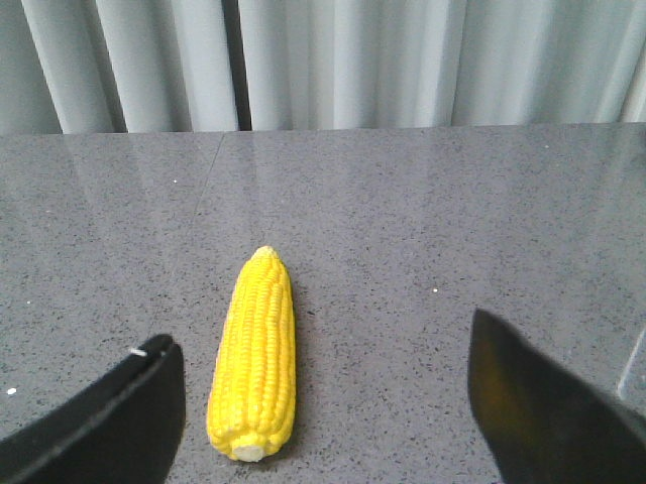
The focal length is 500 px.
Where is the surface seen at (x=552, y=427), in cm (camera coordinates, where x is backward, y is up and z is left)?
(-8.0, -3.2, -3.7)

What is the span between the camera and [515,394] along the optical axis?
9.4cm

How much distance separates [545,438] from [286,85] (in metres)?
0.648

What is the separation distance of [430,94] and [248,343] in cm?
48.3

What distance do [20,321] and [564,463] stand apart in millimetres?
419

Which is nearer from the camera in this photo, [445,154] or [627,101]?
[445,154]

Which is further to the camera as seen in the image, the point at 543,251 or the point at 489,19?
the point at 489,19

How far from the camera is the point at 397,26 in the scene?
2.096ft

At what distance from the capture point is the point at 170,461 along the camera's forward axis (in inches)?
4.20

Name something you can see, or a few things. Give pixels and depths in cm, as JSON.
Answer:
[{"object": "corn", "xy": [258, 354], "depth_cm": 30.2}]

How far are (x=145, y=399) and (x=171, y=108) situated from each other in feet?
2.196

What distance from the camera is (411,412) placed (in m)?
0.320

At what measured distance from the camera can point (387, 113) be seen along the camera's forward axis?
2.317ft

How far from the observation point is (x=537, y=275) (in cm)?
42.7

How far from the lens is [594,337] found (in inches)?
14.57

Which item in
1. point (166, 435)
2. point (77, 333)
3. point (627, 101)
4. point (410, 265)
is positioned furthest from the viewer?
point (627, 101)

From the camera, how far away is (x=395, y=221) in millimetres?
499

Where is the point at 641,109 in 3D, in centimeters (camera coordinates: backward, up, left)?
(-67.8, 16.4, -43.5)
